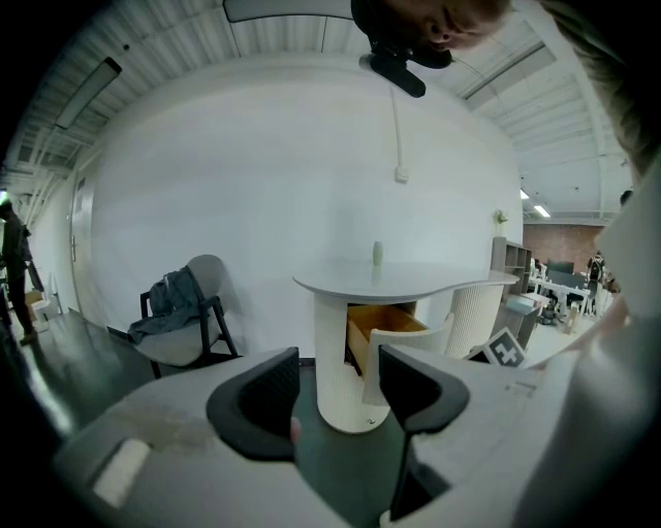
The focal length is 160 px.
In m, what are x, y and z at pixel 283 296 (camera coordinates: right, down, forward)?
(-0.292, 0.177, 0.876)

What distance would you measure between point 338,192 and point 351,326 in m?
0.72

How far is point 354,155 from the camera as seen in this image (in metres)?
0.82

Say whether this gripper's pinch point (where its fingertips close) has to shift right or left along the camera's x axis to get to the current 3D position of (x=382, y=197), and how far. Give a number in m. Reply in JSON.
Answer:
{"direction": "right", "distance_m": 0.287}

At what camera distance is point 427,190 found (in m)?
0.91

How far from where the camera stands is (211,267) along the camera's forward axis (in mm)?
762

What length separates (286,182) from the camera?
790mm

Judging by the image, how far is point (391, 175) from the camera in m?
0.86

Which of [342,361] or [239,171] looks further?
[239,171]

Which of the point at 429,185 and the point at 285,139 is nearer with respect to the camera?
the point at 285,139

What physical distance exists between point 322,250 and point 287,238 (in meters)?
0.20

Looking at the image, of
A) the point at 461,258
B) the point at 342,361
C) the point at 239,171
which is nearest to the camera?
the point at 342,361

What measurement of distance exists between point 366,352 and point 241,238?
0.84 meters

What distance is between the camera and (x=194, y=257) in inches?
30.11

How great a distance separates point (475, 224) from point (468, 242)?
0.19m

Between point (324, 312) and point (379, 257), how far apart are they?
1.502 ft

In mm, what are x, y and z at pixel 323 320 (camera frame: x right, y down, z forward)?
(-31, 171, 476)

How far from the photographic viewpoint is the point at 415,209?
913mm

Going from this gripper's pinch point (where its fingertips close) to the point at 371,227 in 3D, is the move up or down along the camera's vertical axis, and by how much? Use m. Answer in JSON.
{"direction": "up", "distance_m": 0.284}

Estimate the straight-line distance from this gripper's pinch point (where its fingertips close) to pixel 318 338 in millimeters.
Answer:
465

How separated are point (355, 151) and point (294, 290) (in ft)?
3.00

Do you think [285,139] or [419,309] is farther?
[419,309]

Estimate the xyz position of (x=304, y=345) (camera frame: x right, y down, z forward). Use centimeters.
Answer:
(-19.1, 51.7, 93.6)

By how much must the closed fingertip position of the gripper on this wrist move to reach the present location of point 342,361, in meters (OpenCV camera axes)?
(0.019, 0.240, 0.326)

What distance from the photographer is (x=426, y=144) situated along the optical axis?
2.820 feet

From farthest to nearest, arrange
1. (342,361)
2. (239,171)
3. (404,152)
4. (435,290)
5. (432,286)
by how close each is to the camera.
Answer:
(404,152) > (239,171) > (342,361) > (432,286) > (435,290)

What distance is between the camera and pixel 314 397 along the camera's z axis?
2.301ft
